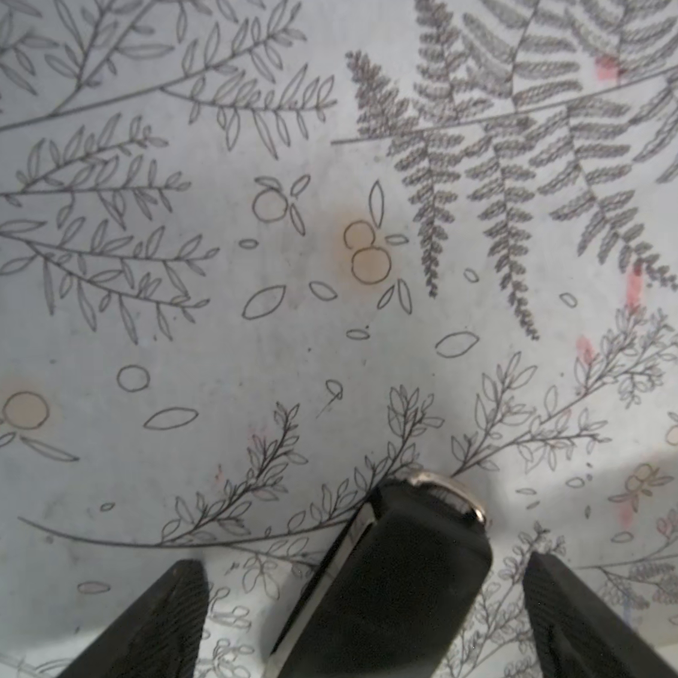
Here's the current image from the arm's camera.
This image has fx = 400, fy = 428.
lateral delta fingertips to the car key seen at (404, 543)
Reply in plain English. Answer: For the car key seen at (404, 543): 1.0 centimetres to the right.
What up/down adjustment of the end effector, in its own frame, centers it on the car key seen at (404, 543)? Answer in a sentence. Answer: Go 1.3 centimetres up.
